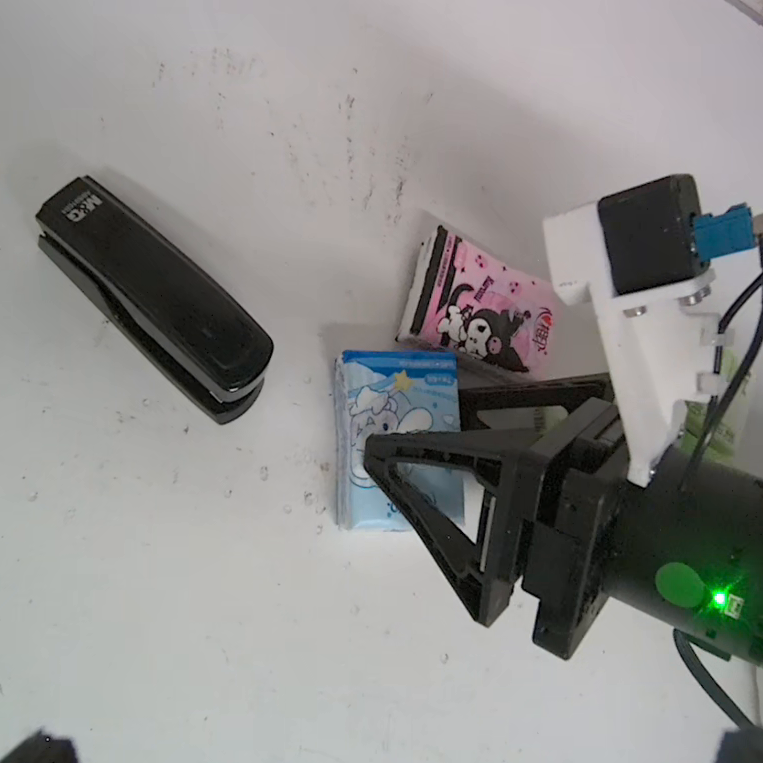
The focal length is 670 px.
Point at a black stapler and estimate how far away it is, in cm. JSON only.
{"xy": [155, 300], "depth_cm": 25.5}
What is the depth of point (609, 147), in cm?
41.9
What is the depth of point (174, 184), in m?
0.309
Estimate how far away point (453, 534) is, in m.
0.249
